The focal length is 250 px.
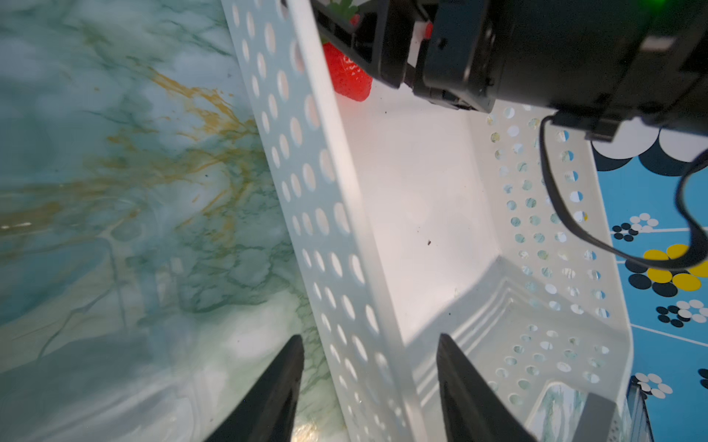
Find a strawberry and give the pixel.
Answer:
(350, 79)

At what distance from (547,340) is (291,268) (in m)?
0.210

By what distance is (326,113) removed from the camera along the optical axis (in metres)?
0.068

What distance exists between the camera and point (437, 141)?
209mm

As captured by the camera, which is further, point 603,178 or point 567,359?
point 603,178

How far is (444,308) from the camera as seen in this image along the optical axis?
193 mm

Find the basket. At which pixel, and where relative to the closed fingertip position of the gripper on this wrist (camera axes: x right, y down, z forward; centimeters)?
[333,214], offset (-1.0, -4.8, -1.7)

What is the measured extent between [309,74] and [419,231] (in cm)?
14.1

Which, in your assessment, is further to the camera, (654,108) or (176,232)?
(176,232)

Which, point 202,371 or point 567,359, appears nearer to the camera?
point 202,371

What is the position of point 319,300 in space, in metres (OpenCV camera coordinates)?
(-0.021, 0.040, 0.115)

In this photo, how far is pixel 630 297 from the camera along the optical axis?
1.498 feet

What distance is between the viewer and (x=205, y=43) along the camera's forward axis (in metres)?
0.115

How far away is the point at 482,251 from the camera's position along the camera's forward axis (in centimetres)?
23.0

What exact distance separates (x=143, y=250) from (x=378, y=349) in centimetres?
9.6

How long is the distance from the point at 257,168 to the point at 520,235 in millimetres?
226

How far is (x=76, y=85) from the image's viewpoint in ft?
0.295

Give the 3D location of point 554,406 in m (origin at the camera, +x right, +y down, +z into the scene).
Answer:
(0.216, 0.214, 0.283)

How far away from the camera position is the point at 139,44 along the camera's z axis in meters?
0.101
